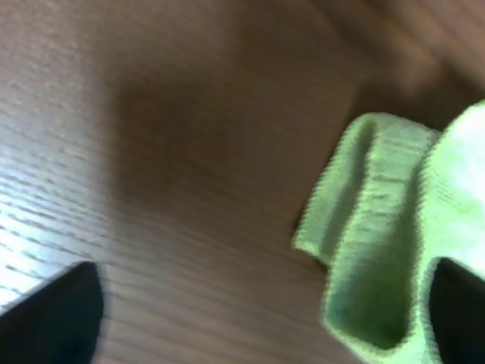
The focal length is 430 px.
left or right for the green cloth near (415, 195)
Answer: Right
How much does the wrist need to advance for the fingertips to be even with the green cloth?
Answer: About 73 mm
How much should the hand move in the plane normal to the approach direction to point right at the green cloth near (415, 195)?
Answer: Right: 65 mm / down: 28 mm
